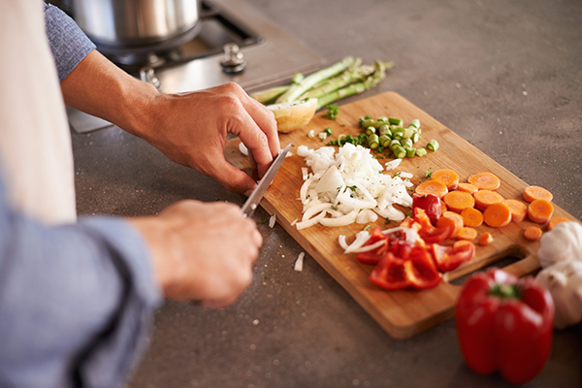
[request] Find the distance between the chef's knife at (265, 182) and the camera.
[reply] 0.841 metres
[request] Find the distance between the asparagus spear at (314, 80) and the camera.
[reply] 1.082 metres
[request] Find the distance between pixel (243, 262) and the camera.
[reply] 0.676 metres
